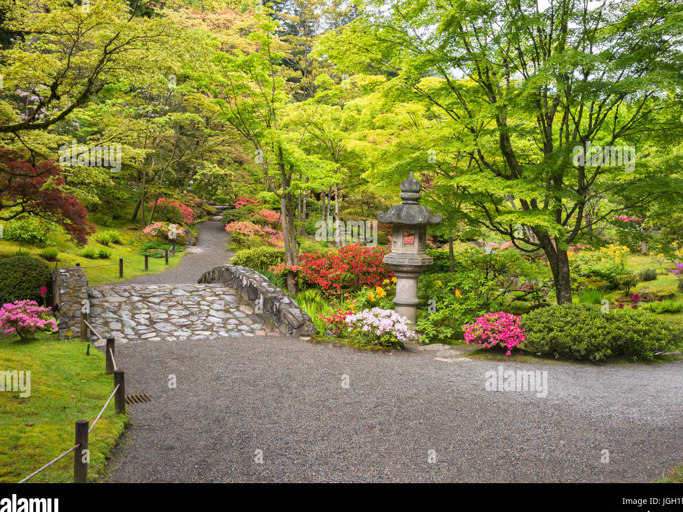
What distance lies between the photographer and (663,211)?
7.80m

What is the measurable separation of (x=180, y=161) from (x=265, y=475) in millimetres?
20053

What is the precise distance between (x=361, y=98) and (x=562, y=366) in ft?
30.6

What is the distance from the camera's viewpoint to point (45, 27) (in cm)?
622

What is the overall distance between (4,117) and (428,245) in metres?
15.0

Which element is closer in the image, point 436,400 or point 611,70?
point 436,400

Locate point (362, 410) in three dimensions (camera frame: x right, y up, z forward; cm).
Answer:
(26, -188, 496)

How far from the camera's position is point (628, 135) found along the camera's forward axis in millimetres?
7848

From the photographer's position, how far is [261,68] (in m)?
10.5

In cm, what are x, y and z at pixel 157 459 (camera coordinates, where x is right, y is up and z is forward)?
(-171, -189, 380)

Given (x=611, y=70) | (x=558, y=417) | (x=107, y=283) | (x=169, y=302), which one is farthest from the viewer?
(x=107, y=283)

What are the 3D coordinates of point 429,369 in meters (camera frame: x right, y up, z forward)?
(1.41, -1.83, 6.55)

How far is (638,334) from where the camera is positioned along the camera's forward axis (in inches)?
277

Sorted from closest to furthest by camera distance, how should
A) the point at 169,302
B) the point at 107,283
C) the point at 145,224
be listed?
the point at 169,302 → the point at 107,283 → the point at 145,224

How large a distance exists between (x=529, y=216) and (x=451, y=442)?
4.83 metres

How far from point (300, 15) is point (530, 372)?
112ft

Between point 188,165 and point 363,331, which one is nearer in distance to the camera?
point 363,331

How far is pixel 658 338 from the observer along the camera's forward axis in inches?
276

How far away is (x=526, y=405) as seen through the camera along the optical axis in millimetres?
5095

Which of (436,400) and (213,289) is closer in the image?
(436,400)

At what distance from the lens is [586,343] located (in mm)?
6928

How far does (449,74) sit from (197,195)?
2066 cm

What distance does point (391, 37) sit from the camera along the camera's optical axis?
835cm
